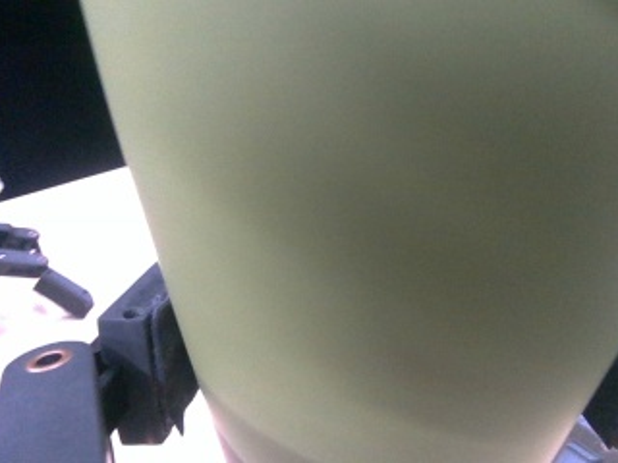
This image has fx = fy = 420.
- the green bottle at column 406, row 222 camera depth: 41 millimetres
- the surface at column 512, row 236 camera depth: 40 millimetres
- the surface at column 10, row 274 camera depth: 291 millimetres
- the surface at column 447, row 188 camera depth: 38 millimetres
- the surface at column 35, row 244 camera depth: 310 millimetres
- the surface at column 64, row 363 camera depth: 64 millimetres
